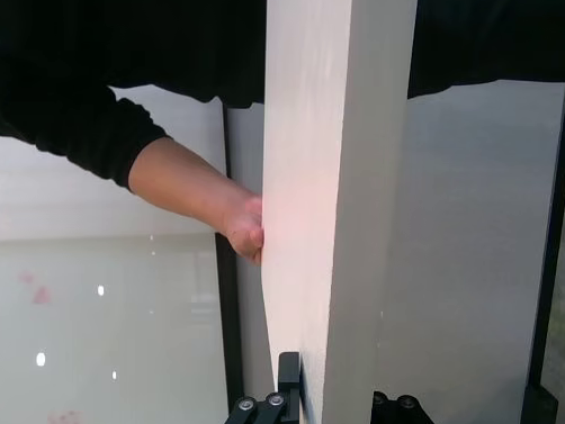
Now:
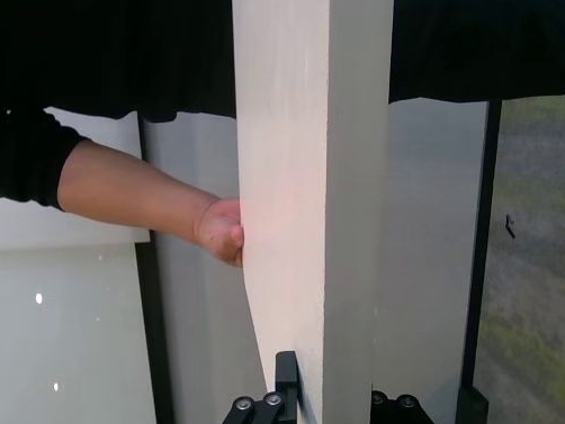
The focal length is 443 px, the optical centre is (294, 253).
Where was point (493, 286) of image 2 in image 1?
out of view
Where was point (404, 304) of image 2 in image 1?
[472, 299]
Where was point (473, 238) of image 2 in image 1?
[545, 235]
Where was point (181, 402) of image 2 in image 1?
[252, 386]
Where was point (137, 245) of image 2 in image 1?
[217, 235]
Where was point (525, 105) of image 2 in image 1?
out of view
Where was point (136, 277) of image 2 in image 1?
[216, 265]
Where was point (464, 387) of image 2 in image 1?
[531, 386]
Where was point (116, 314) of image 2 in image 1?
[196, 299]
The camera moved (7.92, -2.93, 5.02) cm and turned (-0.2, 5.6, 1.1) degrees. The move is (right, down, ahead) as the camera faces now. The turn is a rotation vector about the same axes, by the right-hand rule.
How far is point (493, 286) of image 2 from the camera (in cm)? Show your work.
Match in image 1: out of view, so can't triangulate
Estimated depth ≈ 136.6 cm
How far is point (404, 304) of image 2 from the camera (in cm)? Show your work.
Match in image 1: (472, 299)
Lens distortion: small
With the camera's turn undone = (472, 299) rotated by (0.2, -5.6, -1.1) degrees = (424, 293)
Disparity in x = 424 − 404 = 20 px
Pixels from centre = 424 − 294 = 130 px
Depth = (focal length × move right − pixels from centre × move ahead) / disparity = (443 × 7.92 − 130 × 5.02) / 20 = (3508.56 − 652.6) / 20 = 2855.96 / 20 = 142.8 cm
